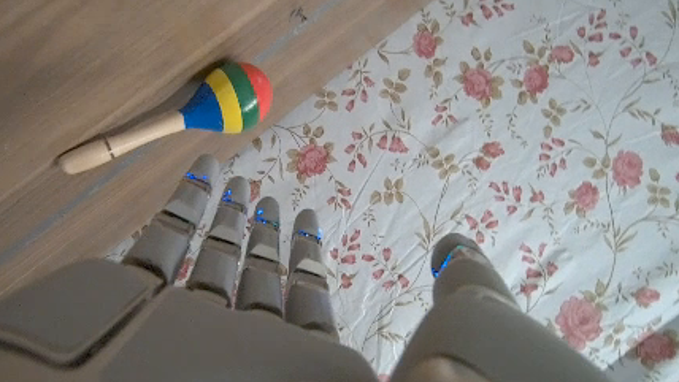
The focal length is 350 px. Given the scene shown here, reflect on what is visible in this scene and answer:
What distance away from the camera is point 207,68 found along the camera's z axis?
0.309m

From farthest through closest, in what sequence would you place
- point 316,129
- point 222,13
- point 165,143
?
point 316,129, point 165,143, point 222,13

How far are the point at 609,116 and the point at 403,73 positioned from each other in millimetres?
381

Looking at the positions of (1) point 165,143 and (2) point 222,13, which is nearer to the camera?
(2) point 222,13

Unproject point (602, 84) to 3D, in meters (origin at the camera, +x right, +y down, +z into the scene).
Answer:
(0.456, -0.170, 0.766)

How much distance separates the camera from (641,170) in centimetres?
76.9

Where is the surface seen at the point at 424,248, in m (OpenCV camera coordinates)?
(0.143, 0.097, 0.665)

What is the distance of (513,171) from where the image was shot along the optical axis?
0.716m

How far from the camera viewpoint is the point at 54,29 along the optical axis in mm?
163

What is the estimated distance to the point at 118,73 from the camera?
22.4 cm

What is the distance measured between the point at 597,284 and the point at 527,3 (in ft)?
1.582

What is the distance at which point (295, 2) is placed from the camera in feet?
1.110

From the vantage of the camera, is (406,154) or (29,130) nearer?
(29,130)

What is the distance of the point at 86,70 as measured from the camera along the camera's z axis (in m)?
0.200

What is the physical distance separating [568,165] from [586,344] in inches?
11.60

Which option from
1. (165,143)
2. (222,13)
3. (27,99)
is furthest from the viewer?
(165,143)

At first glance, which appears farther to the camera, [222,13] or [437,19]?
[437,19]

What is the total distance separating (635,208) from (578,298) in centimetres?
18.7

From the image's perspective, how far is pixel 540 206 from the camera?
2.360 ft

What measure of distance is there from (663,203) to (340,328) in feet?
2.044

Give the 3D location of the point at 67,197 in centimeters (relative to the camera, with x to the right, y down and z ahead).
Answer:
(-26.4, 0.4, 29.7)

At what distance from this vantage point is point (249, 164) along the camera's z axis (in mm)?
609

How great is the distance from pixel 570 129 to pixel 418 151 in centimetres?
28.0
